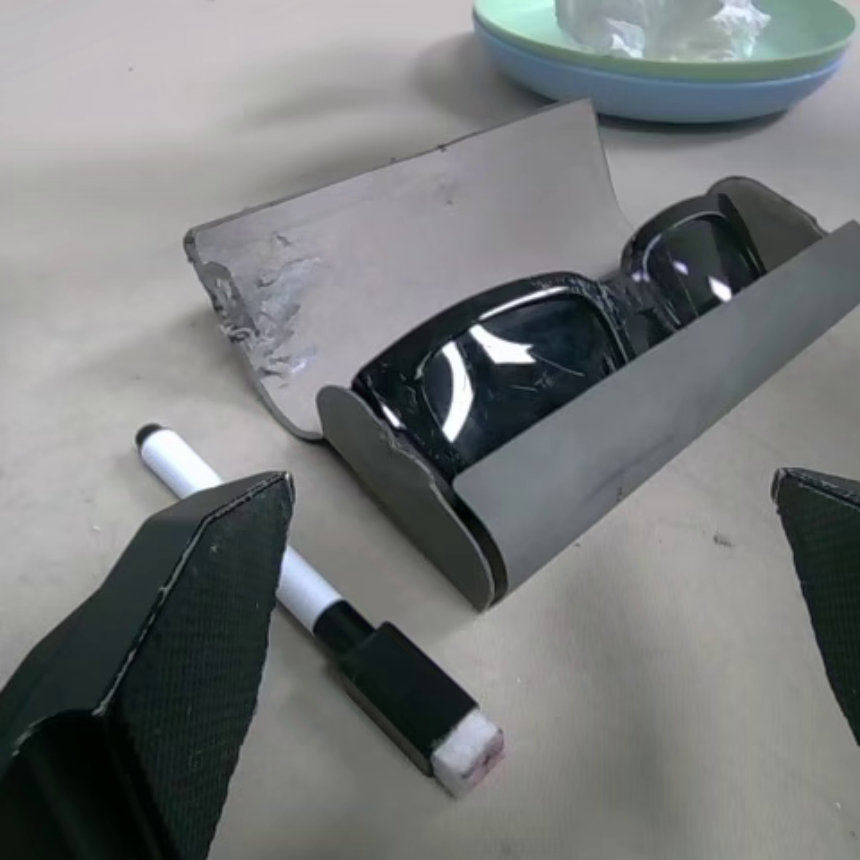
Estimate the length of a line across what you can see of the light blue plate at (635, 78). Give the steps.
Actual size ~ 14.6 cm
Endpoints: (496, 64), (804, 97)
Apparent size = sqrt((804 - 496)**2 + (97 - 64)**2) = 310 px
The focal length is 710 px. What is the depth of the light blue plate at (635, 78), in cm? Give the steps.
Distance from the camera = focal length * actual size / apparent size = 710 * 14.6 / 310 = 33.4 cm
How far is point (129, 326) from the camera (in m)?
0.214
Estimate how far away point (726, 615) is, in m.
0.149
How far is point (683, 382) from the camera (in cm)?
16.4
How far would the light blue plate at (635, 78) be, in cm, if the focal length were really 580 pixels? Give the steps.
Distance from the camera = focal length * actual size / apparent size = 580 * 14.6 / 310 = 27.3 cm
